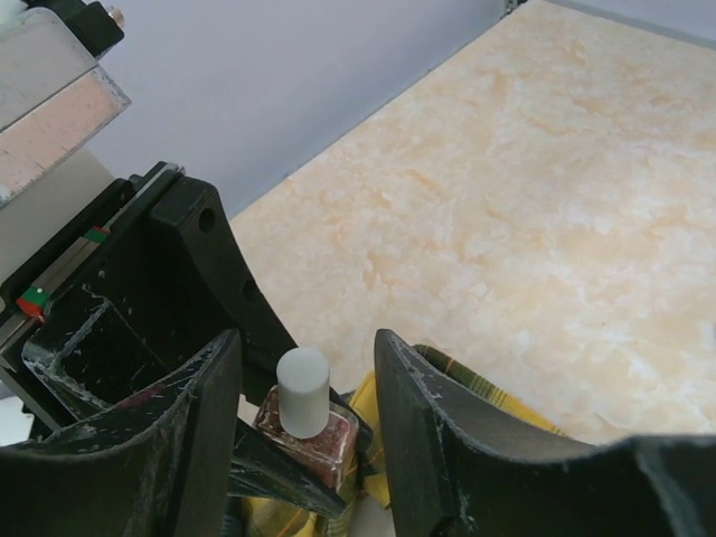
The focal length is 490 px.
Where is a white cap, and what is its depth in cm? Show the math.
Position in the image: (302, 369)
Opposite edges: (279, 393), (328, 393)
Apparent size = 328 − 279 = 49 px
Real size ≈ 1.4 cm
Distance = focal length × real size / apparent size = 490 × 1.4 / 49 = 14.0 cm
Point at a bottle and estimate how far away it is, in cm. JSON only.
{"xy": [305, 424], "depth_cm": 15.0}
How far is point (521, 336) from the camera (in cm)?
42.6
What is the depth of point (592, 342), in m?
0.402
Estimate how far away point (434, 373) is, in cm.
10.5
